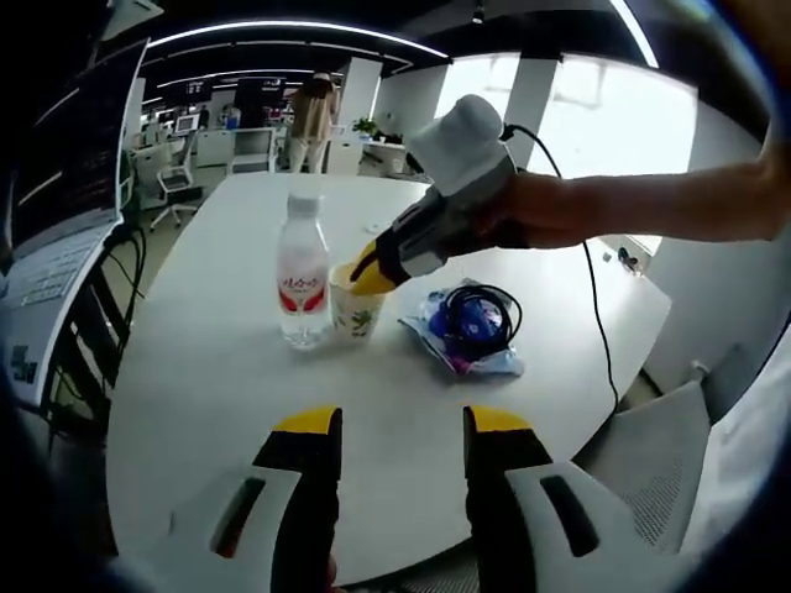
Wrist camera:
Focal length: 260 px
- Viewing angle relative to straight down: 54°
